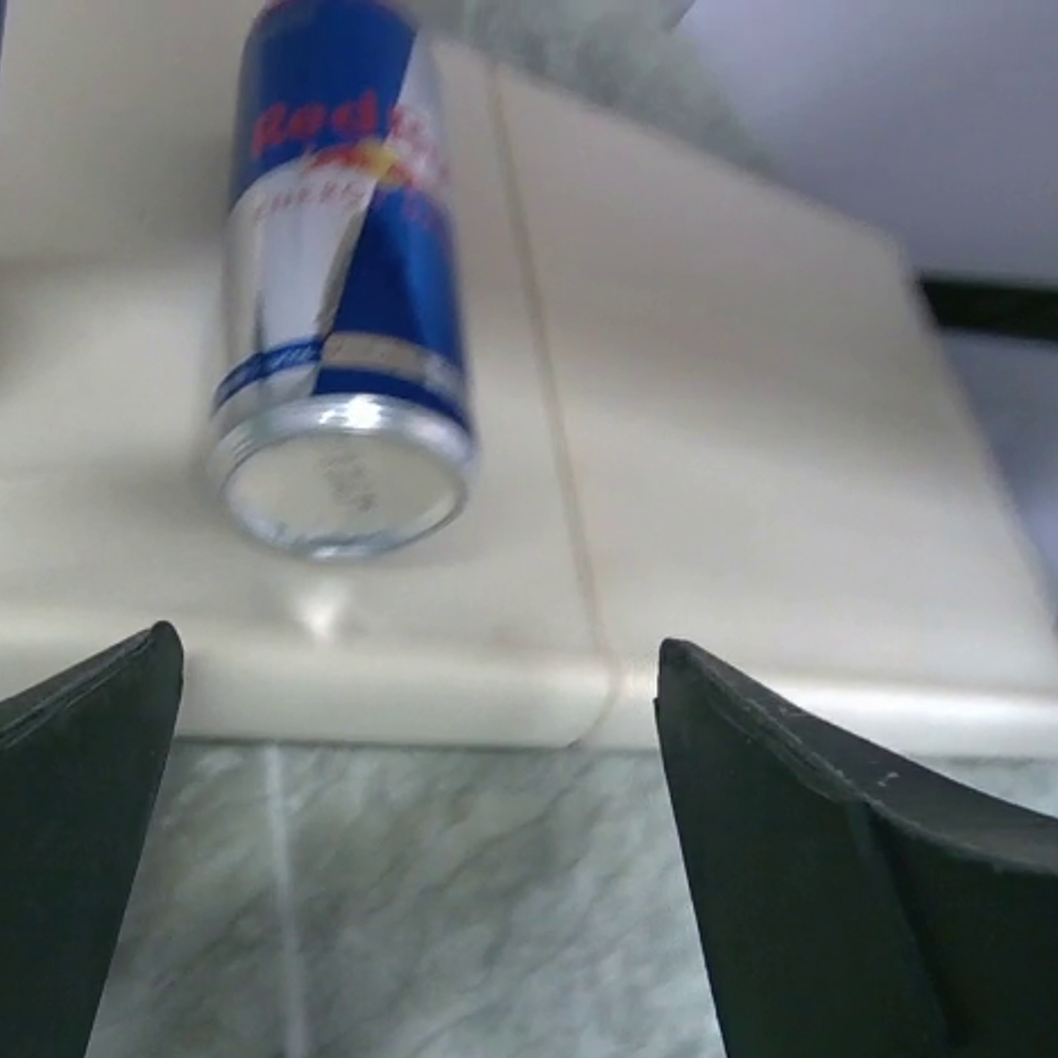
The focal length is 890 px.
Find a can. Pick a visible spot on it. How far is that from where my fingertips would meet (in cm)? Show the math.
Where the fingertips would meet: pixel (414, 655), depth ≈ 14.9 cm
Can: pixel (345, 447), depth ≈ 15.7 cm
Ahead = object depth - fingertip depth = 15.7 - 14.9 = 0.8 cm
Right of the fingertips ≈ -1.3 cm
Down from the fingertips ≈ -3.6 cm
Distance = √(ahead² + right² + down²) = √(0.8² + (-1.3)² + (-3.6)²) = 3.9 cm
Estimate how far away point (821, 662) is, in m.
0.26
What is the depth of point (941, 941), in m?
0.06
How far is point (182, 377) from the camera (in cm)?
19.7
